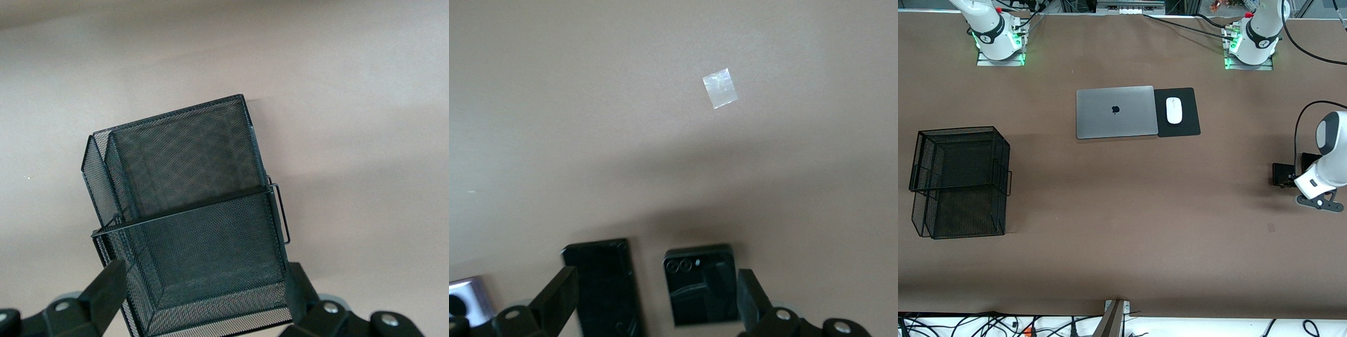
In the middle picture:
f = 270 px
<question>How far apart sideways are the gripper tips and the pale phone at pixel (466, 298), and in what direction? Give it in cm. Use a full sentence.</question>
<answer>To be in line with the pale phone at pixel (466, 298), the fingertips should slide 22.3 centimetres to the left.</answer>
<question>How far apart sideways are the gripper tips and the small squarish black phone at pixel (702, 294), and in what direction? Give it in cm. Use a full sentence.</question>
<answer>To be in line with the small squarish black phone at pixel (702, 294), the fingertips should slide 3.8 centimetres to the right.</answer>
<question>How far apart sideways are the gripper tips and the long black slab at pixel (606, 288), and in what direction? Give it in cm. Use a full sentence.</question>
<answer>To be in line with the long black slab at pixel (606, 288), the fingertips should slide 6.4 centimetres to the left.</answer>
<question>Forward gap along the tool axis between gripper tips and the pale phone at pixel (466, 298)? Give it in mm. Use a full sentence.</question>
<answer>Looking down the gripper's axis, the fingertips are behind the pale phone at pixel (466, 298) by 129 millimetres.</answer>
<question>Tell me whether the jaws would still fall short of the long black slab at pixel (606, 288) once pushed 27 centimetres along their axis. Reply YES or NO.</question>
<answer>NO.</answer>
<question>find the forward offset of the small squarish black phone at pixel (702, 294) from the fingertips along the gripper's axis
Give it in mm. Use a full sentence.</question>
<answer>The gripper's remaining advance to be level with the small squarish black phone at pixel (702, 294) is 108 millimetres.</answer>
